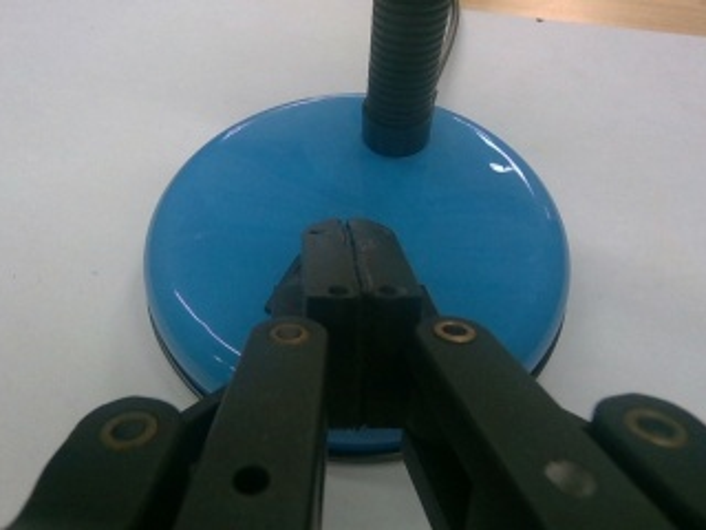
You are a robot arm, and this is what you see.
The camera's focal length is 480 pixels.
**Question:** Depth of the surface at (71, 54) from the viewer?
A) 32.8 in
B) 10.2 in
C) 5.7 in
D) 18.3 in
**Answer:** B

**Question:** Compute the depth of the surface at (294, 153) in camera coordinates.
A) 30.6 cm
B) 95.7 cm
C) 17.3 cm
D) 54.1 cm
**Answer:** C

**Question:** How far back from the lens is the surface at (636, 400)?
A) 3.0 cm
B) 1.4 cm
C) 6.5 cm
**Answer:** C

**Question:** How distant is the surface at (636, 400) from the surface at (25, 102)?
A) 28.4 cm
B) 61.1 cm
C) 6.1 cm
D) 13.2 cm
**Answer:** A

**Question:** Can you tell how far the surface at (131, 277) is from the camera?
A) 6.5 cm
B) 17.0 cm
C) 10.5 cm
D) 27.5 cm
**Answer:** B

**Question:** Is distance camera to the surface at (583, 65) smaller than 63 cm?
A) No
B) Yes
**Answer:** B

